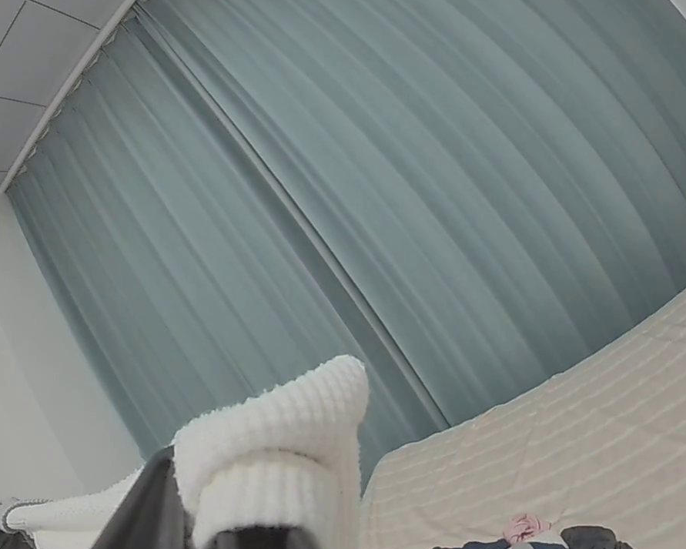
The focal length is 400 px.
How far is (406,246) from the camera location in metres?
1.582

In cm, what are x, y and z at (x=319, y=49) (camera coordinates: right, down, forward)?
(-4.9, -92.1, 153.2)

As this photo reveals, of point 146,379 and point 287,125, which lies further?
point 146,379

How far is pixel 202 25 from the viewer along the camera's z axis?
1609mm

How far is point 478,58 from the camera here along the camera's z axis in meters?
1.423

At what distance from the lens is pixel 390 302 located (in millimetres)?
1623

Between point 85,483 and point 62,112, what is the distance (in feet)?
7.189

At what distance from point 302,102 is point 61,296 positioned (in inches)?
73.55

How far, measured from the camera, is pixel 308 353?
1.729 metres

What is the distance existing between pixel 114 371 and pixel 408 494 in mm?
1706

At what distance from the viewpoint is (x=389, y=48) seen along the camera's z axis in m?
1.480

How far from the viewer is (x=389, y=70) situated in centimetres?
149.2

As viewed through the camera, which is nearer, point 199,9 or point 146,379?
point 199,9

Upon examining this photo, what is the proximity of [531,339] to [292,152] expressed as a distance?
1180mm

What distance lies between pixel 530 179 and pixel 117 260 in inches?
77.29

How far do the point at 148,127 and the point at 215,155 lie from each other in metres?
0.447

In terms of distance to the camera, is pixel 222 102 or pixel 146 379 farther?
pixel 146 379

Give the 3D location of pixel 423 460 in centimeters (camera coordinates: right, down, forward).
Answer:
(30.6, 63.0, 138.0)

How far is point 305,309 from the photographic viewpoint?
5.585 feet

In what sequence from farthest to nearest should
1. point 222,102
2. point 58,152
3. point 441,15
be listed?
1. point 58,152
2. point 222,102
3. point 441,15

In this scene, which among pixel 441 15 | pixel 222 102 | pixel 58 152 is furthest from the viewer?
pixel 58 152

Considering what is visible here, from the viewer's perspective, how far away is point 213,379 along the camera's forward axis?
6.118ft

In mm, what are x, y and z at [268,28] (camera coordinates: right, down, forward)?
(-264, -1081, 1557)
